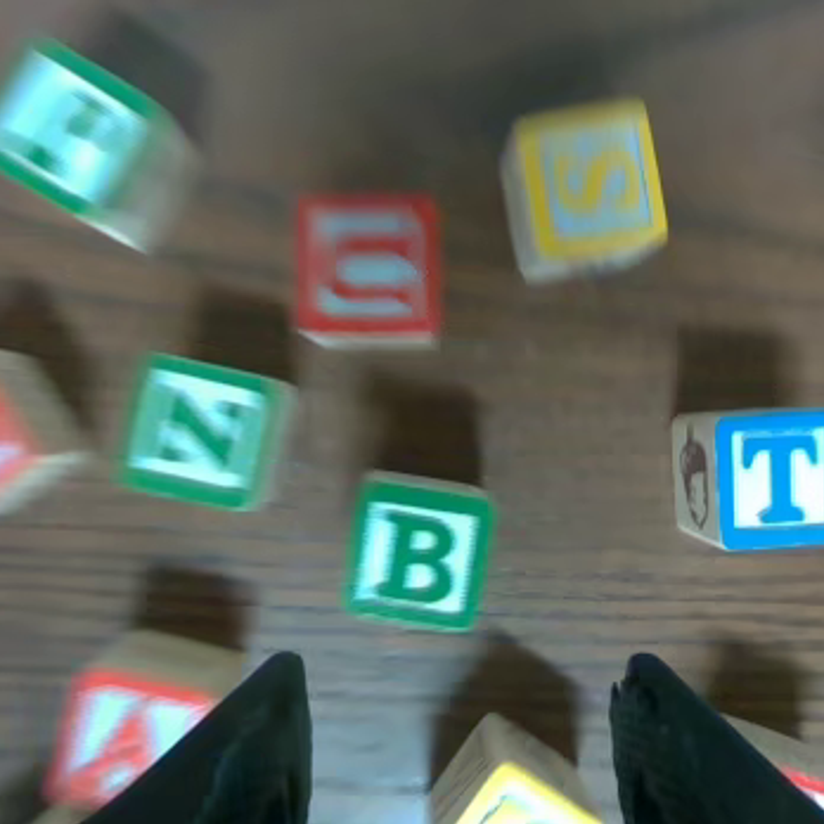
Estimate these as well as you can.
Q1. The arm must reach the red-lettered block at (368,235), starting from the blue-lettered cube at (758,460); which direction across the image is that, right or left?
A1. left

Q2. Which is nearer the left edge of the frame, the blue-lettered cube at (758,460) or the red-lettered block at (368,235)?
A2. the red-lettered block

Q3. Which of the red-lettered block at (368,235) or the green-marked cube at (427,519) would a wiper moving downward from the image's top border reach sooner?
A3. the red-lettered block

Q4. If this photo were flipped upside down, would the blue-lettered cube at (758,460) appear above the red-lettered block at (368,235)?
A4. yes

